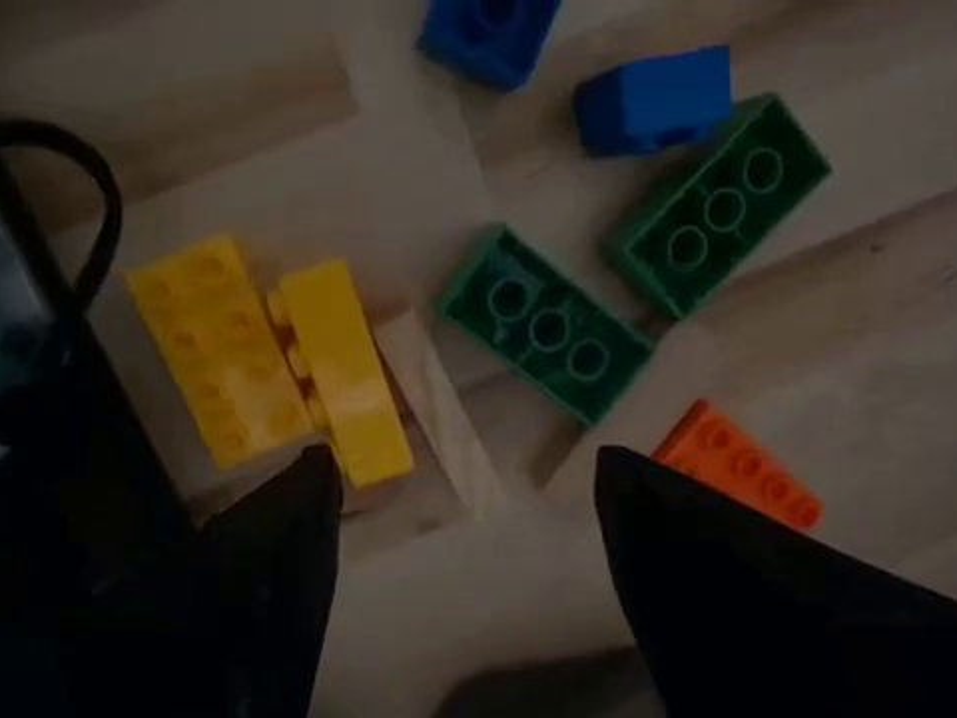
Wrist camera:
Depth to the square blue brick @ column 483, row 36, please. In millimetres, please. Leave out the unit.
172
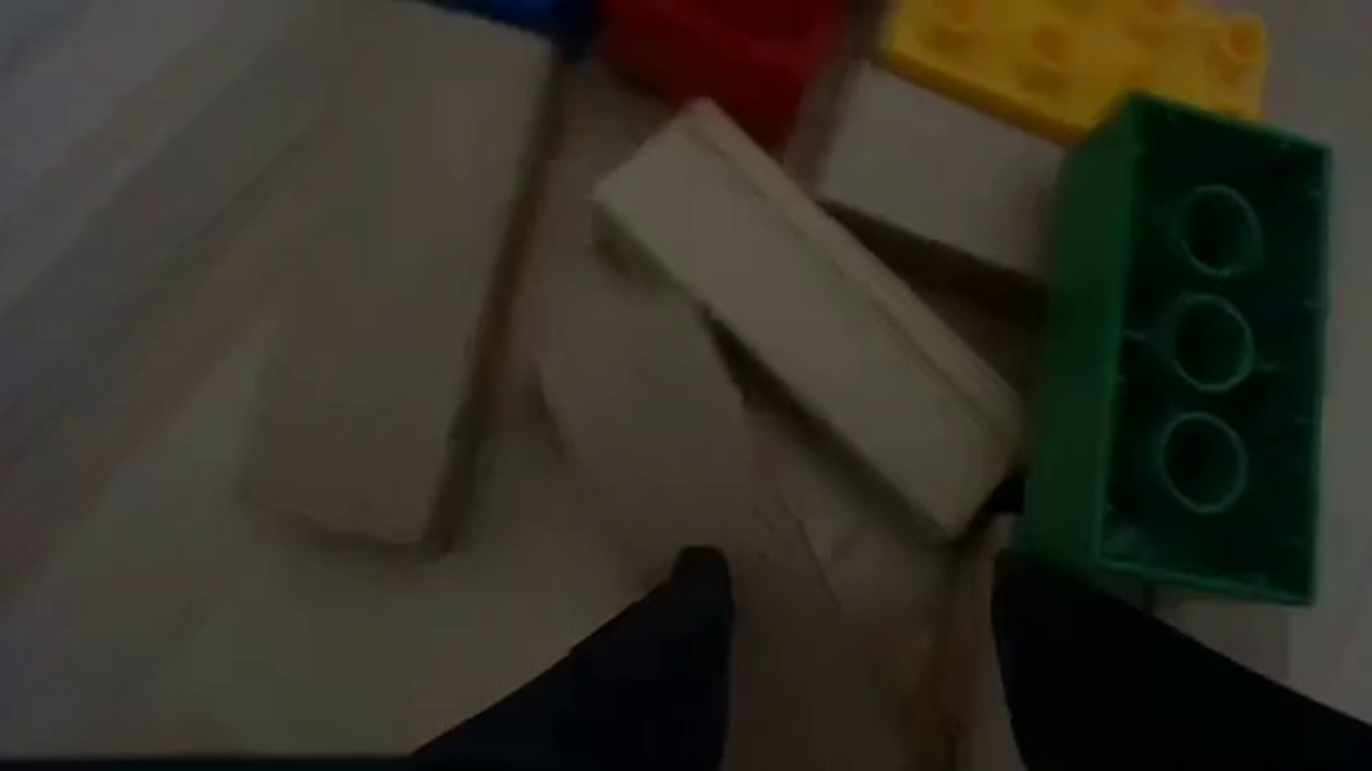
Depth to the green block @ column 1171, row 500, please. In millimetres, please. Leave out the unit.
97
